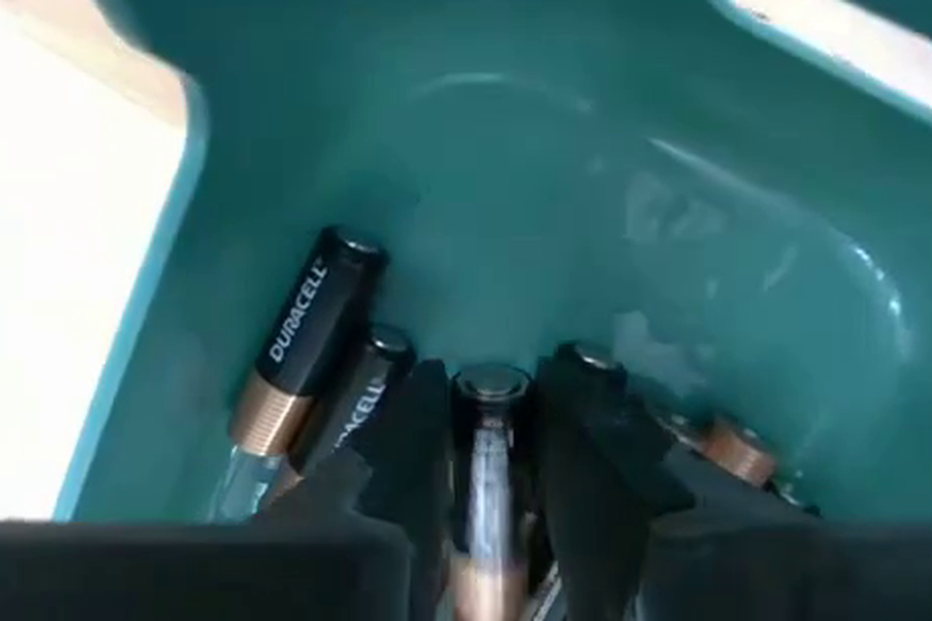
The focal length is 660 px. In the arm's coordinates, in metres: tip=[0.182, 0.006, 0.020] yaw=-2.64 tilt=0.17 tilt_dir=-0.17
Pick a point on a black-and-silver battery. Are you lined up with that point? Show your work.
Black-and-silver battery: pixel (490, 385)
Going straight down, the gripper lands at: (483, 392)
Gap right in the picture ≈ 0.001 m
Gap up in the picture ≈ 0.006 m
Picture right, in the arm's axes = (cos(yaw), sin(yaw)) = (cos(-2.64), sin(-2.64)) = (-0.877, -0.481)
Picture up, in the arm's axes = (-sin(yaw), cos(yaw)) = (0.481, -0.877)
Move = gap right * picture right + gap up * picture up = 0.001 * (-0.877, -0.481) + 0.006 * (0.481, -0.877) = (0.002, -0.006) m
Goal = tip + move = (0.182, 0.006) + (0.002, -0.006) = (0.184, 0.000) m
Distance to move = sqrt(0.002^2 + (-0.006)^2) = 0.006 m
Lined up (within 0.02 m)? 0.006 < 0.02, so yes
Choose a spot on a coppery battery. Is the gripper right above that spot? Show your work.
Coppery battery: pixel (324, 308)
Going straight down, the gripper lands at: (483, 392)
Gap right in the picture ≈ -0.031 m
Gap up in the picture ≈ 0.009 m
Picture right, in the arm's axes = (cos(yaw), sin(yaw)) = (cos(-2.64), sin(-2.64)) = (-0.877, -0.481)
Picture up, in the arm's axes = (-sin(yaw), cos(yaw)) = (0.481, -0.877)
Move = gap right * picture right + gap up * picture up = -0.031 * (-0.877, -0.481) + 0.009 * (0.481, -0.877) = (0.032, 0.007) m
Goal = tip + move = (0.182, 0.006) + (0.032, 0.007) = (0.214, 0.013) m
Distance to move = sqrt(0.032^2 + 0.007^2) = 0.033 m
Lined up (within 0.02 m)? 0.033 >= 0.02, so no
